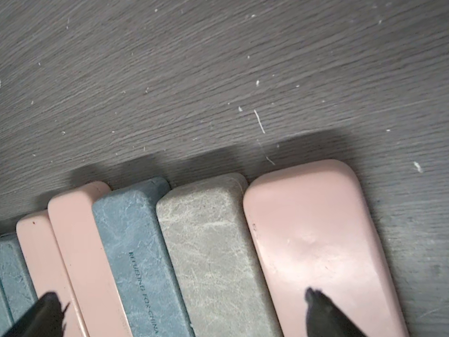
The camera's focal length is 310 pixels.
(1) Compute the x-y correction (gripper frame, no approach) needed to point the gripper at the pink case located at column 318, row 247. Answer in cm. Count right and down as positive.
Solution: +7.0, +4.7
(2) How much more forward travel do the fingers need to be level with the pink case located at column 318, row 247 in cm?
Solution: 6.8
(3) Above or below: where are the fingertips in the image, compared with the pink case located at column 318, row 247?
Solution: below
